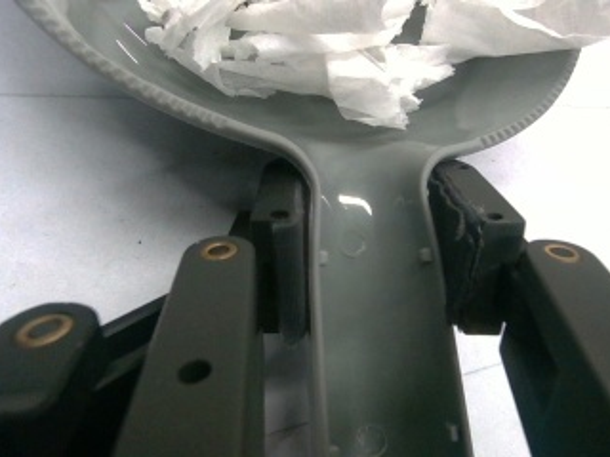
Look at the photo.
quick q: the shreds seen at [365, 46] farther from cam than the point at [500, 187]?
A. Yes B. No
B.

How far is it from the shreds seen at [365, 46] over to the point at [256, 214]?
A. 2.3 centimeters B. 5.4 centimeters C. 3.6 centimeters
B.

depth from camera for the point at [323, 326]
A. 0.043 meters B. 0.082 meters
B.

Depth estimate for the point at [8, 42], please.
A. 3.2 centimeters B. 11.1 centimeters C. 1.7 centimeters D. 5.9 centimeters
B.

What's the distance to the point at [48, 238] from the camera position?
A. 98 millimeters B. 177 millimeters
A.

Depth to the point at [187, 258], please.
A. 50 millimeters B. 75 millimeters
B.

